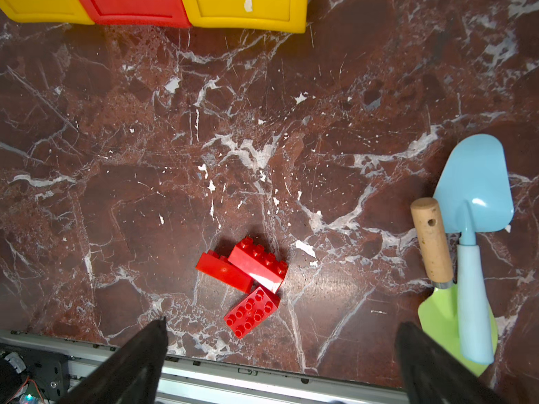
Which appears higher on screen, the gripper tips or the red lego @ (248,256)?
the red lego @ (248,256)
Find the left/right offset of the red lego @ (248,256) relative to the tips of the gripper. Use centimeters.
left by 2.9cm
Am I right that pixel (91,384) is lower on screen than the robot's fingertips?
yes
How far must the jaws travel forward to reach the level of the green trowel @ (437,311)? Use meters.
approx. 0.104m
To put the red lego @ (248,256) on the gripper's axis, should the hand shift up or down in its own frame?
down
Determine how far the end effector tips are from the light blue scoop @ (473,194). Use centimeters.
approx. 23.6cm
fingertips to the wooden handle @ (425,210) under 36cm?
yes
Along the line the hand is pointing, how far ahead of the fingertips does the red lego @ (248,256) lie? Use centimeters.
approx. 13.8cm
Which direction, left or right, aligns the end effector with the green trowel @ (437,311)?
right
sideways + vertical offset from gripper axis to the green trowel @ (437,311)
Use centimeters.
right by 16.8cm; down by 12.0cm
